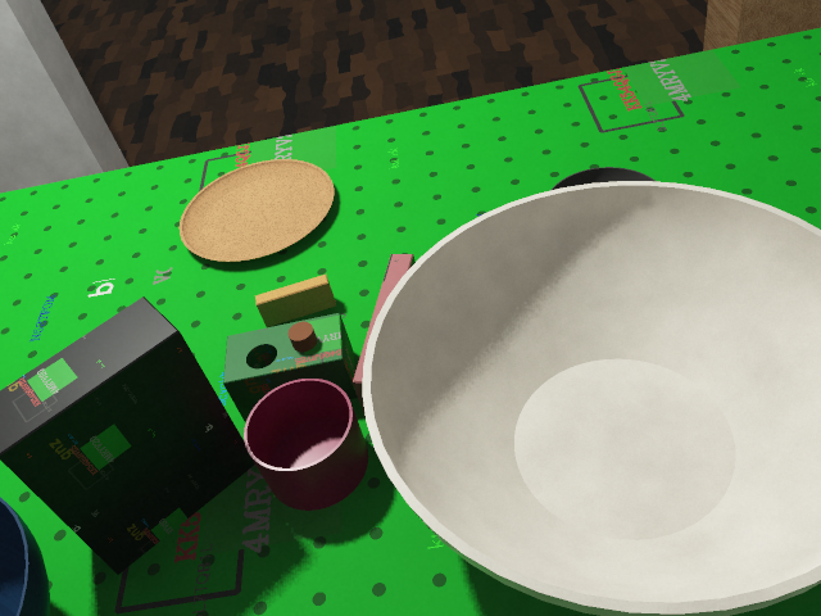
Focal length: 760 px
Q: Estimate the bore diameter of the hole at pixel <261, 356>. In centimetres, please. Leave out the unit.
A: 2.0
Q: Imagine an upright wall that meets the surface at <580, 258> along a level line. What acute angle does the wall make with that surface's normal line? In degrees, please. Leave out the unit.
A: 50
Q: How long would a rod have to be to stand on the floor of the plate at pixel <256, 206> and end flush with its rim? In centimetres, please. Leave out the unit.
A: 0.7
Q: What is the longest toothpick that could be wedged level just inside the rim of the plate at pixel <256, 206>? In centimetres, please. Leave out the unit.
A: 12.7
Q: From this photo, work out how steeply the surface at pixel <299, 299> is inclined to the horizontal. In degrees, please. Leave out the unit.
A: 89
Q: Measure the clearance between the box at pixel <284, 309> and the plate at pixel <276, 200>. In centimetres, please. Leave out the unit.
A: 5.8
